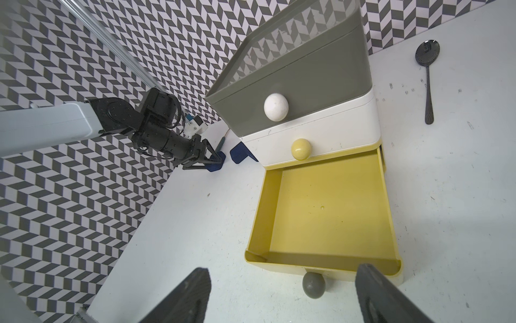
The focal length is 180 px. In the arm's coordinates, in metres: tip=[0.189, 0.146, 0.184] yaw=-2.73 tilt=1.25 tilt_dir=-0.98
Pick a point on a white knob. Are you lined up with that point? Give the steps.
White knob: at (276, 103)
Where the gripper would land if lowered vertically: (351, 314)
Error right in the picture ≈ 0.003 m
Error up in the picture ≈ 0.157 m
Picture right, in the arm's axes = (cos(yaw), sin(yaw)) = (cos(-2.73), sin(-2.73)) = (-0.916, -0.400)
Picture up, in the arm's axes = (-sin(yaw), cos(yaw)) = (0.400, -0.916)
Move = error right × picture right + error up × picture up = 0.003 × (-0.916, -0.400) + 0.157 × (0.400, -0.916) = (0.060, -0.145) m
Target = tip + move = (0.189, 0.146) + (0.060, -0.145) = (0.249, 0.001) m
Length of the move = √(0.060² + (-0.145)²) = 0.157 m
Lined up (within 0.02 m)? 0.157 ≥ 0.02, so no
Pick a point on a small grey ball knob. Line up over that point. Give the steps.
Small grey ball knob: at (314, 284)
Where the gripper would land if lowered vertically: (351, 314)
Error right in the picture ≈ -0.028 m
Error up in the picture ≈ 0.025 m
Picture right, in the arm's axes = (cos(yaw), sin(yaw)) = (cos(-2.73), sin(-2.73)) = (-0.916, -0.400)
Picture up, in the arm's axes = (-sin(yaw), cos(yaw)) = (0.400, -0.916)
Move = error right × picture right + error up × picture up = -0.028 × (-0.916, -0.400) + 0.025 × (0.400, -0.916) = (0.036, -0.012) m
Target = tip + move = (0.189, 0.146) + (0.036, -0.012) = (0.225, 0.134) m
Length of the move = √(0.036² + (-0.012)²) = 0.038 m
Lined up before the move (within 0.02 m)? 0.038 ≥ 0.02, so no
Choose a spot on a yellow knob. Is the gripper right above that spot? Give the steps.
Yellow knob: at (301, 147)
Where the gripper would land if lowered vertically: (351, 314)
Error right in the picture ≈ 0.003 m
Error up in the picture ≈ 0.160 m
Picture right, in the arm's axes = (cos(yaw), sin(yaw)) = (cos(-2.73), sin(-2.73)) = (-0.916, -0.400)
Picture up, in the arm's axes = (-sin(yaw), cos(yaw)) = (0.400, -0.916)
Move = error right × picture right + error up × picture up = 0.003 × (-0.916, -0.400) + 0.160 × (0.400, -0.916) = (0.061, -0.148) m
Target = tip + move = (0.189, 0.146) + (0.061, -0.148) = (0.250, -0.002) m
Length of the move = √(0.061² + (-0.148)²) = 0.160 m
Lined up (within 0.02 m)? 0.160 ≥ 0.02, so no
